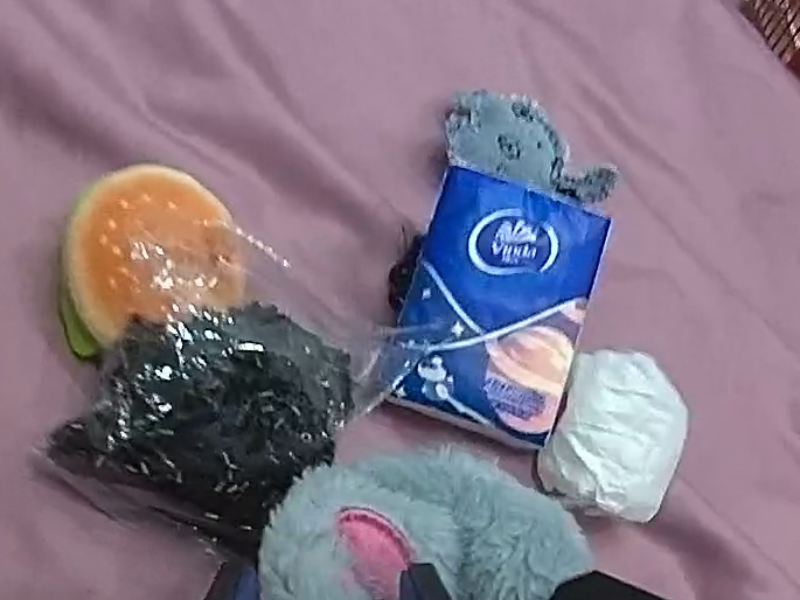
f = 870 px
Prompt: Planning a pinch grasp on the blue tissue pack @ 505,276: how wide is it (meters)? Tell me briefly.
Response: Maybe 0.051 m.

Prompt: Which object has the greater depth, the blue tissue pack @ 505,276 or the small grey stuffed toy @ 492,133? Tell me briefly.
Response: The small grey stuffed toy is further.

